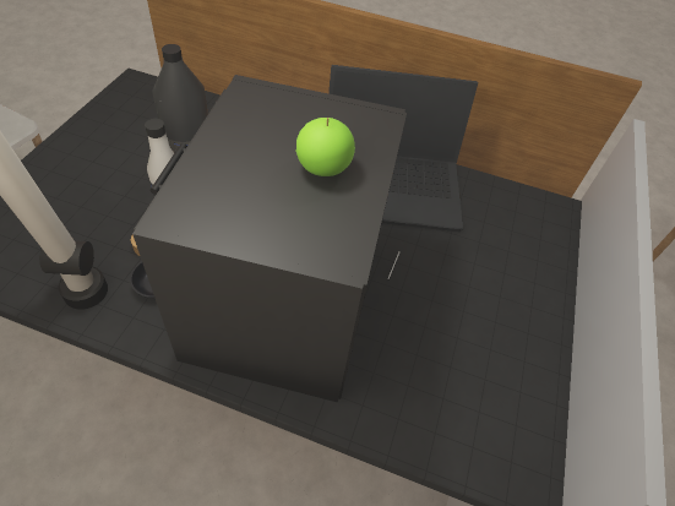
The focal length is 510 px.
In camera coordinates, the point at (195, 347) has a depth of 76.7 cm.
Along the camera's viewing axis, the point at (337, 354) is 68.3 cm out.
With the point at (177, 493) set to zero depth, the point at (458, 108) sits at -36.1 cm.
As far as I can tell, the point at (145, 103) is 121.9 cm from the camera.
